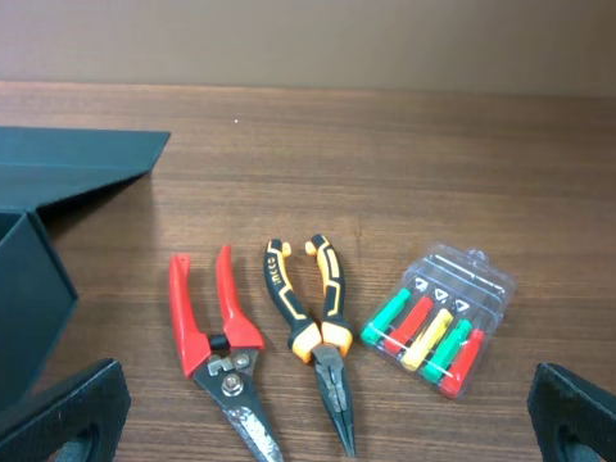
Not the pixel distance, the real one: how far is the spot at pixel [313, 94] from the spot at pixel [497, 290], in mm? No need to be exact. Leave out the unit.
383

Guess how far the spot at pixel [298, 371] is from the lens. [mm] No need to be exact. Leave out the unit.
262

Tell me how far into the scene the spot at pixel [93, 71] sits, measured from the camera. [mm] No need to be exact. Leave out the unit.
574

Between the spot at pixel [497, 290] and the spot at pixel [313, 94], what's closest to the camera?
spot at pixel [497, 290]

Tell me the distance from the viewpoint to the spot at pixel [288, 46]. [mm] No need to be exact. Leave out the unit.
551

